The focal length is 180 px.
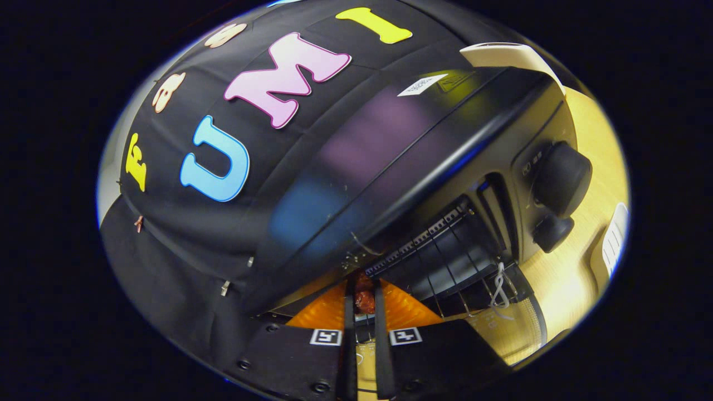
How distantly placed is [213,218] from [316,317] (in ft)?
2.555

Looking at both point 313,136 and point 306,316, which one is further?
point 313,136

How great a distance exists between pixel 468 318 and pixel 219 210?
0.822m

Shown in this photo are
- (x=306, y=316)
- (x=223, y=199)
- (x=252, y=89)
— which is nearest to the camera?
(x=306, y=316)

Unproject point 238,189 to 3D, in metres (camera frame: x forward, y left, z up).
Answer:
(0.547, 0.443, 0.075)

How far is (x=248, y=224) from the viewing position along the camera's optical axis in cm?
62.6

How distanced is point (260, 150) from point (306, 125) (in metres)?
0.174

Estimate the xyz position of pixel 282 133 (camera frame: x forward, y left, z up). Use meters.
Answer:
(0.477, 0.241, 0.259)

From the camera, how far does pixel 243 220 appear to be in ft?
2.013

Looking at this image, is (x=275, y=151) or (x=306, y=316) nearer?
(x=306, y=316)

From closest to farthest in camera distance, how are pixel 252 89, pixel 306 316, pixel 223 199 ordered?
pixel 306 316 → pixel 252 89 → pixel 223 199

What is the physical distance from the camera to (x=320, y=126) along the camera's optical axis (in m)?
0.486

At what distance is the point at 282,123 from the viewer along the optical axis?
457 mm

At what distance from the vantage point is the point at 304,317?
0.080 metres

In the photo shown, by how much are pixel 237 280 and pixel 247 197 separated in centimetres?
58.9

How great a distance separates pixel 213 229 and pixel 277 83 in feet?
2.327

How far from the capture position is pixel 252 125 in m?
0.436

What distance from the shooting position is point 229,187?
53.4 cm

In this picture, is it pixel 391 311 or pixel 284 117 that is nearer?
pixel 391 311

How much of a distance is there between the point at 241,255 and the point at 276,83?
0.822 metres

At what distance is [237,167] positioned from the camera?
0.504 meters

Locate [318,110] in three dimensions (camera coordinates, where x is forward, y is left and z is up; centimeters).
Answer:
(45.6, 12.8, 32.9)

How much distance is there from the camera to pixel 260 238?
672mm
